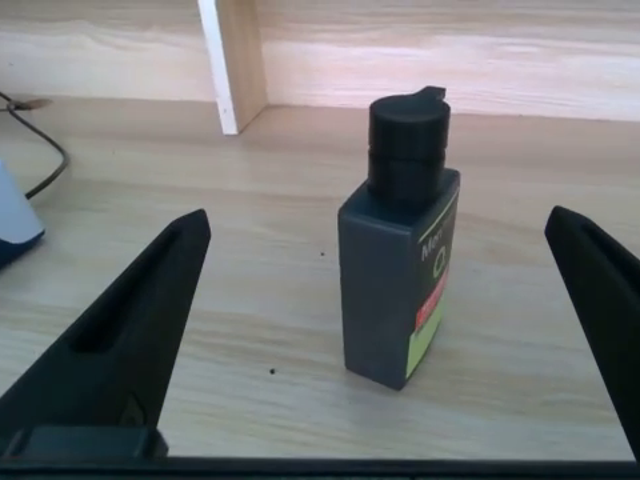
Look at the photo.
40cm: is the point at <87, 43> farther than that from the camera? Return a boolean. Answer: true
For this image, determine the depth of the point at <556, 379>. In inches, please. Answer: Looks like 8.5in.
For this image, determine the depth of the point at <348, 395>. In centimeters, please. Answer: Somewhere near 21.9cm.
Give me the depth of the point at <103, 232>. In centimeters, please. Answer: Somewhere near 35.5cm.
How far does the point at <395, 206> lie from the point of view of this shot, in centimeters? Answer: Roughly 16.9cm.
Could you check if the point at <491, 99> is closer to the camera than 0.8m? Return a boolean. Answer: true
